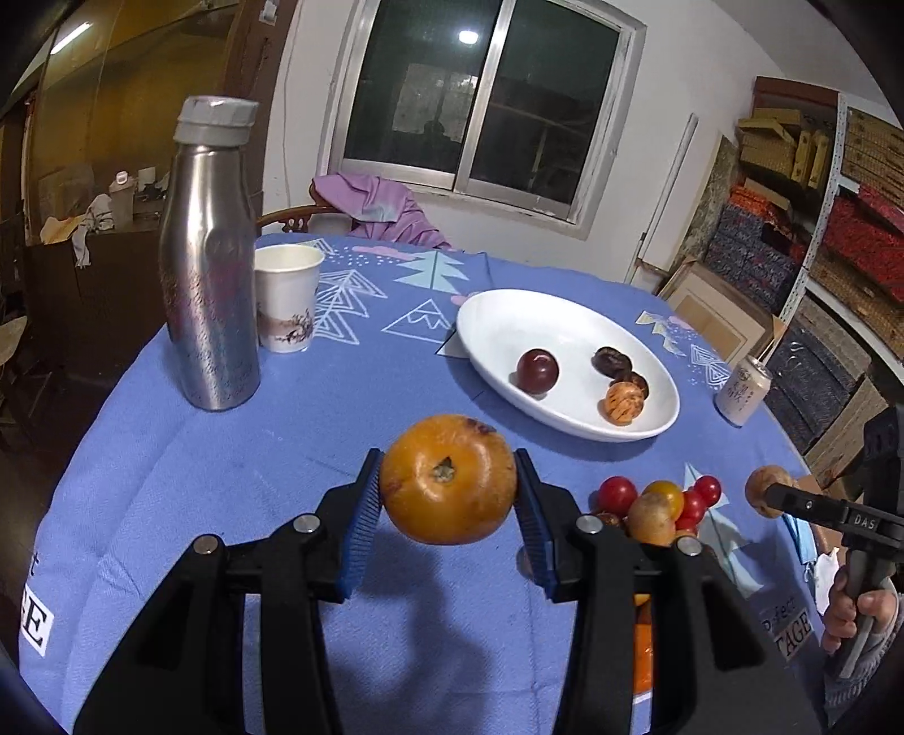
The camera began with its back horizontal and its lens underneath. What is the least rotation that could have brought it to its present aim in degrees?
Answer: 54
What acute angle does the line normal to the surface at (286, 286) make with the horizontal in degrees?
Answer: 5
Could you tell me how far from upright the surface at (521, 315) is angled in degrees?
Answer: 62
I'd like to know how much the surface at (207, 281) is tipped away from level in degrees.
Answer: 90
